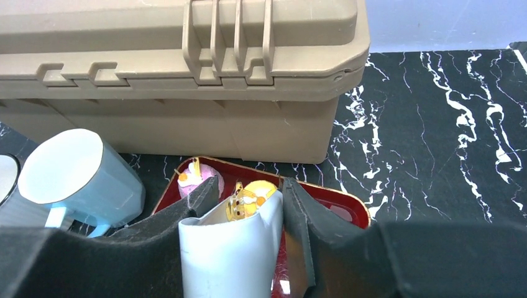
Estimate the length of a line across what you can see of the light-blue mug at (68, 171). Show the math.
Physical span ≈ 11.4 cm
Opposite edges: (45, 141), (112, 227)
Span in pixels = √((112 − 45)² + (227 − 141)²) = 109 px
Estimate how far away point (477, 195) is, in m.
0.302
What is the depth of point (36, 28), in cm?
20.5
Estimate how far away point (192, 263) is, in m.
0.081
